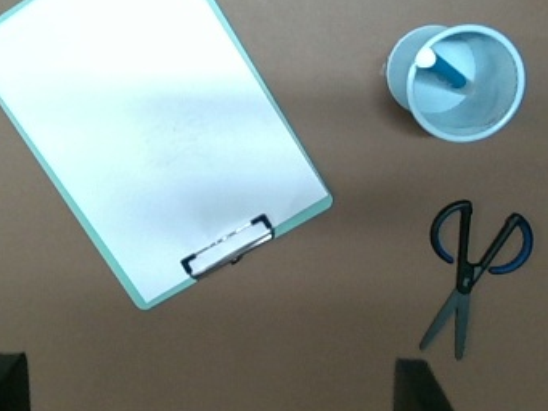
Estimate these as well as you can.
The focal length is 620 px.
Query: How far does pixel (458, 170) lie from the point of view of this shot? Report lengths in centimetres. Digits only.
Result: 59
Query: How far does pixel (245, 222) lie from the point of view of this shot? Report lengths in centimetres. Digits only.
Result: 60
Query: How far does pixel (31, 199) lie from the point of view of this shot? Report lengths in centimetres. Digits only.
Result: 60
Query: How far does pixel (229, 301) lie from the point of view of this shot? Report lengths in centimetres. Digits only.
Result: 63
Query: How far does pixel (312, 137) lie from the point of view of this shot? Report lengths in centimetres. Digits only.
Result: 58
Query: How far does pixel (203, 142) lie from the point of view of this shot? Report lengths in centimetres. Digits only.
Result: 58
